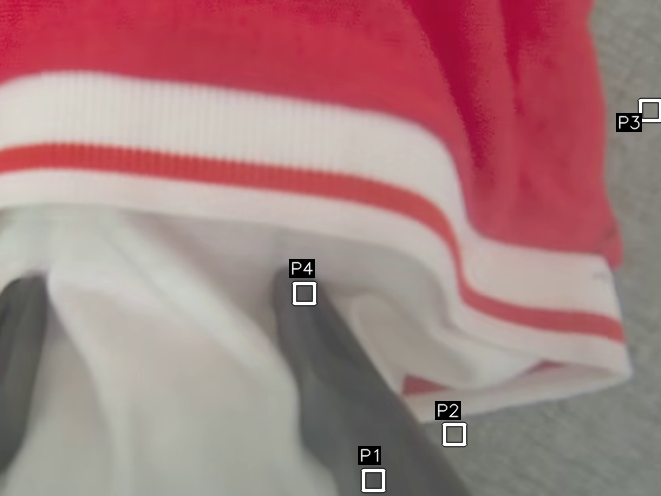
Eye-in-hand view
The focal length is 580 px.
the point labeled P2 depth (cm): 12.2
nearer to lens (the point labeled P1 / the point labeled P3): point labeled P1
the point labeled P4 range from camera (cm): 9.4
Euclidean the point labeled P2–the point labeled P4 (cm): 5.0
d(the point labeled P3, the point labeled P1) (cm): 9.9
